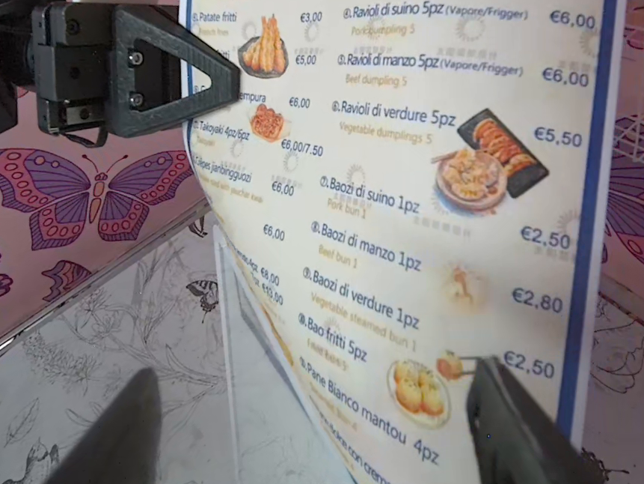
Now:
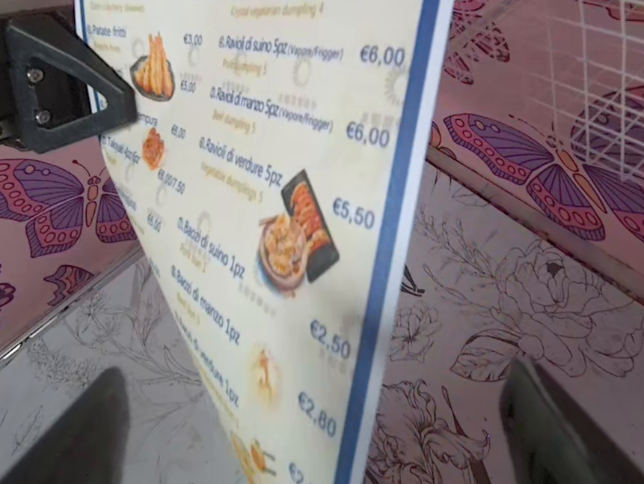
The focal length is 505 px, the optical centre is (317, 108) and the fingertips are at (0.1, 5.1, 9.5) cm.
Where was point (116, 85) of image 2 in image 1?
[223, 64]
